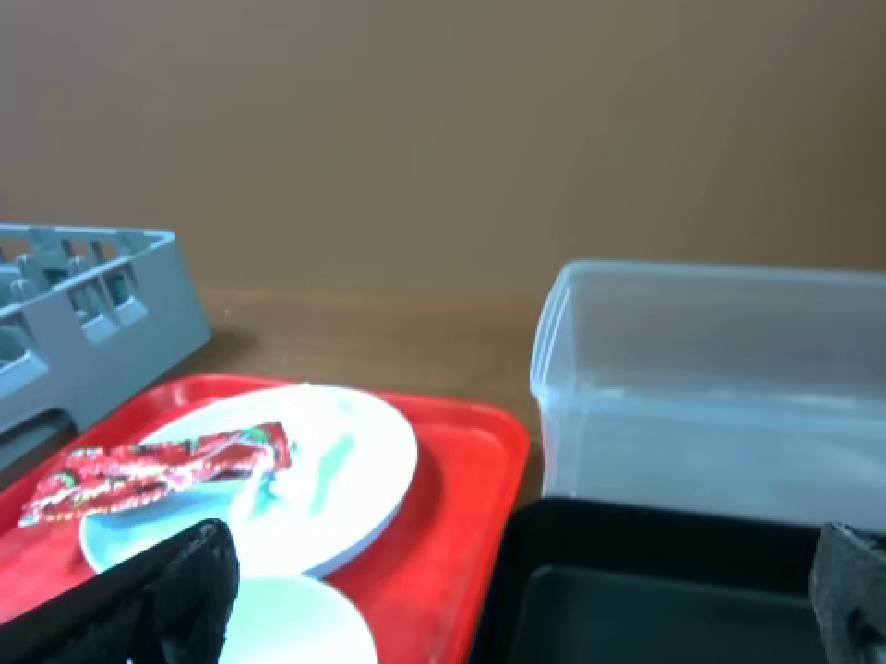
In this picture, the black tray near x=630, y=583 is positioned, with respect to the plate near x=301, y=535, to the right.
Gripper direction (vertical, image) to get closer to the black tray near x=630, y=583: down.
